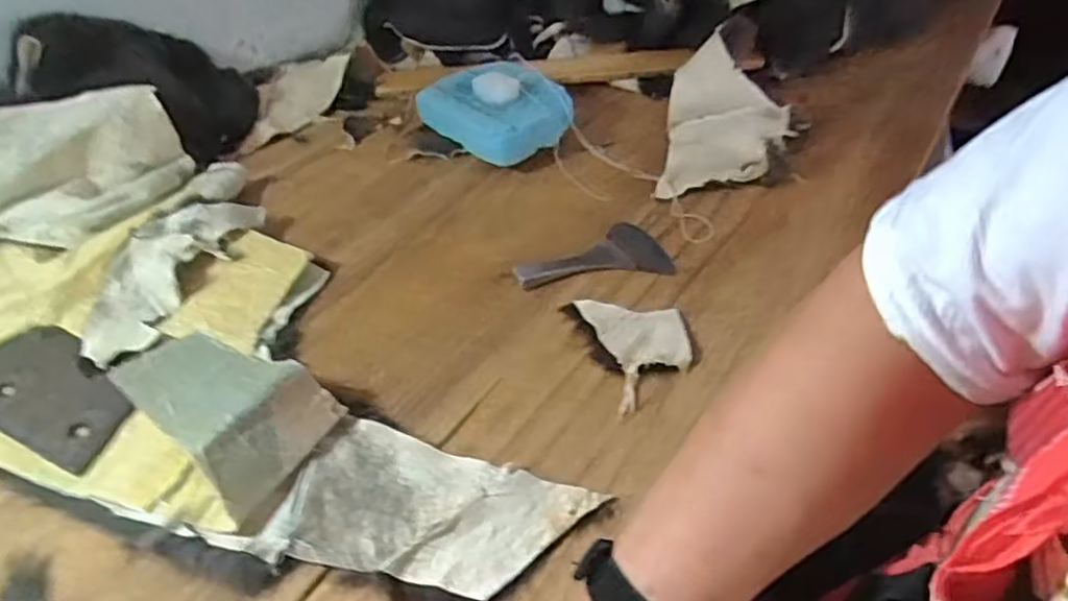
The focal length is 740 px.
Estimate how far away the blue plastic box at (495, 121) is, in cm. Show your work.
Edge pixels: (417, 112), (574, 112)
Real span ≈ 17.5 cm
Apparent span = 574 − 417 = 157 px
Distance from the camera = focal length × real span / apparent span = 740 × 17.5 / 157 = 82.5 cm
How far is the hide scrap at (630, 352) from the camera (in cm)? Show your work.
Edge pixels: (581, 299), (632, 413)
Real span ≈ 9.7 cm
Apparent span = √((632 − 581)² + (413 − 299)²) = 125 px
Distance from the camera = focal length × real span / apparent span = 740 × 9.7 / 125 = 57.4 cm
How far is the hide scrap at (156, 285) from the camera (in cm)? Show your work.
Edge pixels: (225, 201), (83, 357)
Real span ≈ 17.9 cm
Apparent span = √((225 − 83)² + (357 − 201)²) = 211 px
Distance from the camera = focal length × real span / apparent span = 740 × 17.9 / 211 = 62.8 cm
